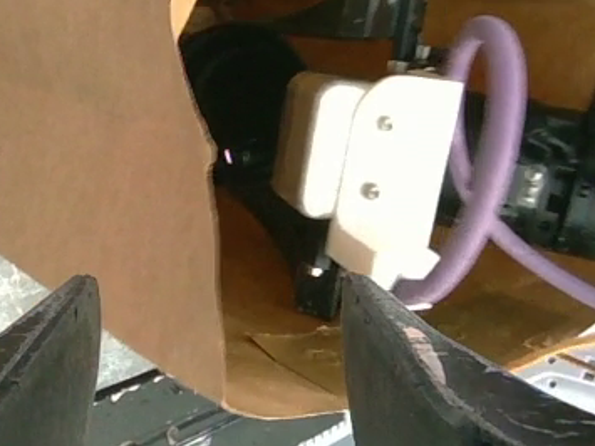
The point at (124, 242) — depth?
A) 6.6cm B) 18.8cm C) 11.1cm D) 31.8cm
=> B) 18.8cm
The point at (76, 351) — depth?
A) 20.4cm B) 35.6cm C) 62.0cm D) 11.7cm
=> D) 11.7cm
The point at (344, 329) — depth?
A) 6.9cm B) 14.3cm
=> B) 14.3cm
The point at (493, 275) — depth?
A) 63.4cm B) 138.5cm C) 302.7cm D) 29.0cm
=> D) 29.0cm
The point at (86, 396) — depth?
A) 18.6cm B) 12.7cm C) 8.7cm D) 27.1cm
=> B) 12.7cm
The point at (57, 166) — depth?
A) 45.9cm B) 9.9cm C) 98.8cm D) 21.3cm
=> D) 21.3cm
